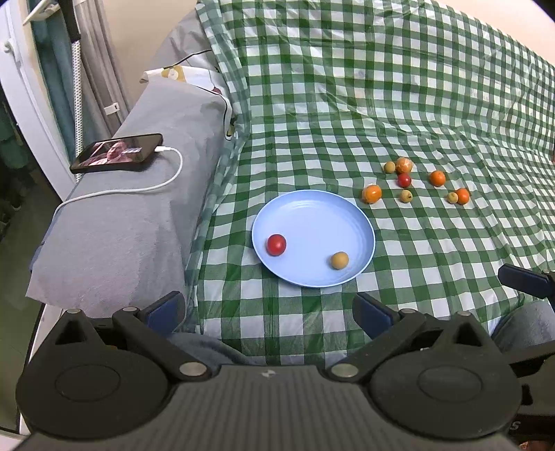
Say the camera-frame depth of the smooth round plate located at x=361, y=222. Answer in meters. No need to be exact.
0.42m
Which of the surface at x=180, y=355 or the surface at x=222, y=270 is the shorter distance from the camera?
the surface at x=180, y=355
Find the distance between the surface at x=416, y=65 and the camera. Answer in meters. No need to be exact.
0.55m
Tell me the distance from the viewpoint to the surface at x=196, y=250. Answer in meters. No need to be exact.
0.39m
